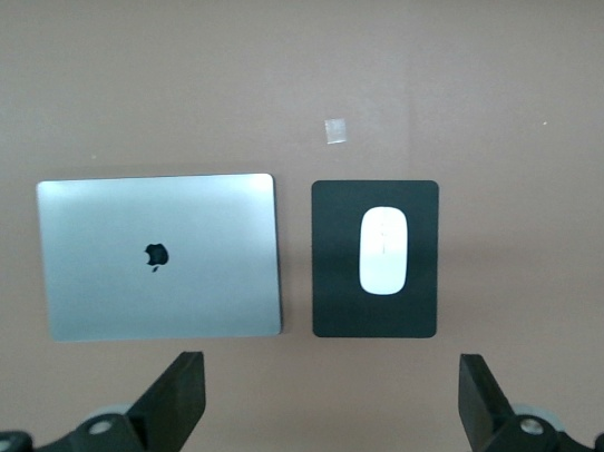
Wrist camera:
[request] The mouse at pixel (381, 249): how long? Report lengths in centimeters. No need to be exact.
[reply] 11 cm
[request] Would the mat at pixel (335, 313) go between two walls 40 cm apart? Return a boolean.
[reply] True
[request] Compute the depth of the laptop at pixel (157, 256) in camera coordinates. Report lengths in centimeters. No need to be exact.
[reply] 56 cm
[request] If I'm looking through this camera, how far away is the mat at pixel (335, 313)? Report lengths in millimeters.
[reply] 569 mm
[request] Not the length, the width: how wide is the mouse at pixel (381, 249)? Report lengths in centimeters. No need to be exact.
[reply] 6 cm
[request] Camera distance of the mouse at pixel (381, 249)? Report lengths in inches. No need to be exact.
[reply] 22 in
